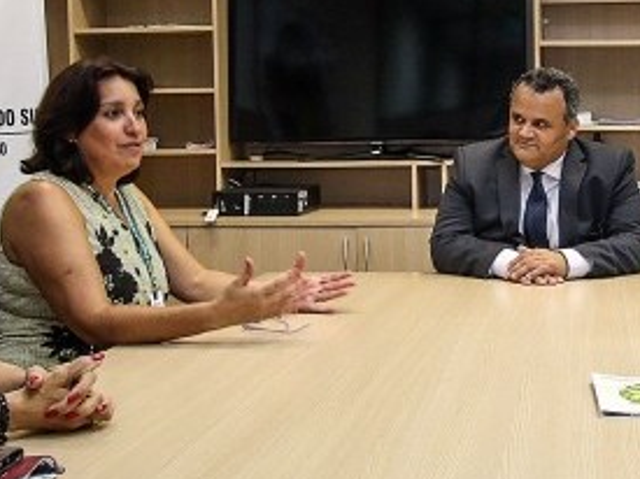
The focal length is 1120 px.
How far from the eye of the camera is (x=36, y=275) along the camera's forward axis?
2686 mm

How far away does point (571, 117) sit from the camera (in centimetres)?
351

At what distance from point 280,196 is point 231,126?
0.48m

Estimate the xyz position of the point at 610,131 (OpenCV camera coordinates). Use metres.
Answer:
(1.35, -0.51, 5.11)

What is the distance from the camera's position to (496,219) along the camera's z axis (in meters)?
3.57

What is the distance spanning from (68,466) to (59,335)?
43.0 inches

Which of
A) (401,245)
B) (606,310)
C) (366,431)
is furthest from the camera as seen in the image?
(401,245)

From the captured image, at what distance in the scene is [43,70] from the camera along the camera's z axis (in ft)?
14.7

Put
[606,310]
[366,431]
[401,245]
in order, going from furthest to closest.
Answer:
[401,245]
[606,310]
[366,431]

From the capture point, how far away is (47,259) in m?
2.63

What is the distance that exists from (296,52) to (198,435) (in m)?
3.73

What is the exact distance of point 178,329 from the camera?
257 cm

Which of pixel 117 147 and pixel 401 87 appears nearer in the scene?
pixel 117 147

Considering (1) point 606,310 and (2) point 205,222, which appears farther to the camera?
(2) point 205,222

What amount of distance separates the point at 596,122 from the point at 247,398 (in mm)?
3488

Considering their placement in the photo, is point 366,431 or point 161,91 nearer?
point 366,431

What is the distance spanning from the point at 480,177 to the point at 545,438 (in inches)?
78.1

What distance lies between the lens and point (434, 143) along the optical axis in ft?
17.4

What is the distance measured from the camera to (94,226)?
2809 millimetres

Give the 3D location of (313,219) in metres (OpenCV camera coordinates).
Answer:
(-0.02, -0.09, 5.13)

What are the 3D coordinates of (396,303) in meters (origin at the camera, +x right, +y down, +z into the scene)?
(0.20, 0.17, 2.93)

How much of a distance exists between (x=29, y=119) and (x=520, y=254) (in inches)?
81.1

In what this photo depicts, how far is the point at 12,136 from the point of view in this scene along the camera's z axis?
4.34 m
